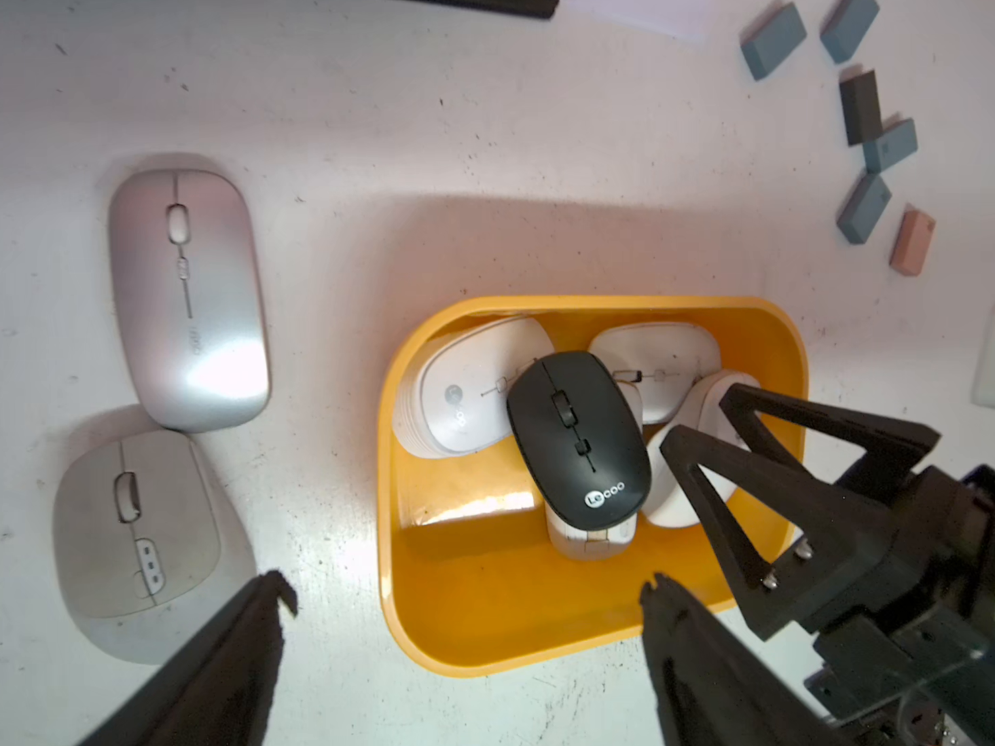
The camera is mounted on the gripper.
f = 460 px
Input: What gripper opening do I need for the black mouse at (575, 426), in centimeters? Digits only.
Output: 5.8
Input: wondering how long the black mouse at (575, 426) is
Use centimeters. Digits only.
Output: 8.7
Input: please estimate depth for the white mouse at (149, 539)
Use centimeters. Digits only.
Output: 19.0
